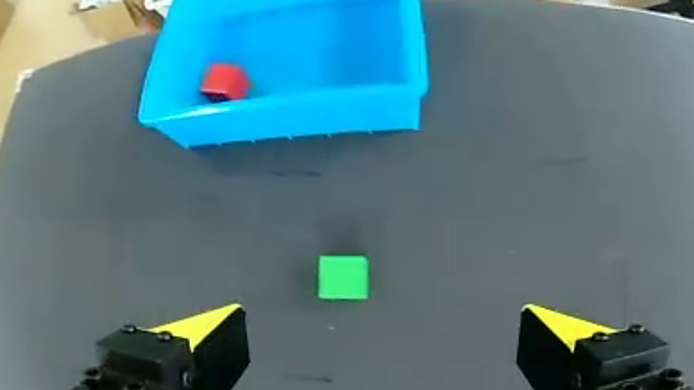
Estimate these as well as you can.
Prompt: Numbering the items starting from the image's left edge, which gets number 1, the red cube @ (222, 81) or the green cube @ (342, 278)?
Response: The red cube.

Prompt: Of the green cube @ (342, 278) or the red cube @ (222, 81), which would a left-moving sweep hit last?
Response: The red cube.

